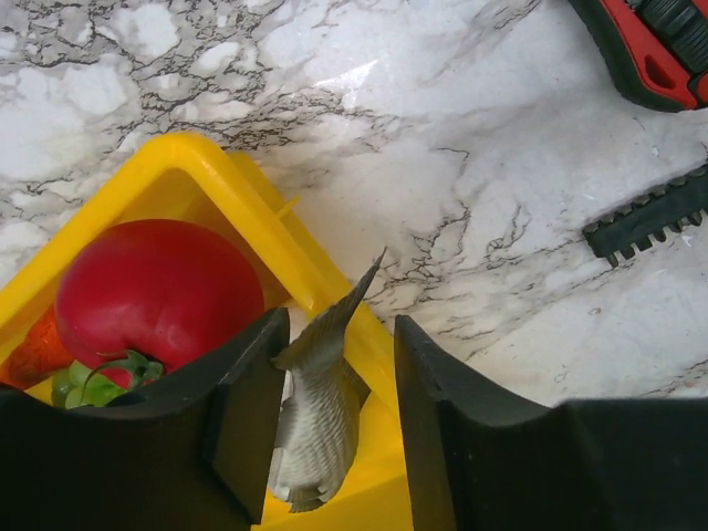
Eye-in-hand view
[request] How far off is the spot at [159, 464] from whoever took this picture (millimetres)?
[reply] Roughly 51 mm.
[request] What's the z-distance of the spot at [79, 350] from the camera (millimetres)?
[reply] Roughly 164 mm.
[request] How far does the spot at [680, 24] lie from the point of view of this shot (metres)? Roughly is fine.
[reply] Roughly 0.15 m.
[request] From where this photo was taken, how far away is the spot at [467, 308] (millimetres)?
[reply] Roughly 230 mm.
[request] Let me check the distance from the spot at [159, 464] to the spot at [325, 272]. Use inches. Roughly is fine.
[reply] Roughly 7 in.
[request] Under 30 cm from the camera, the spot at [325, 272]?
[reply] Yep.
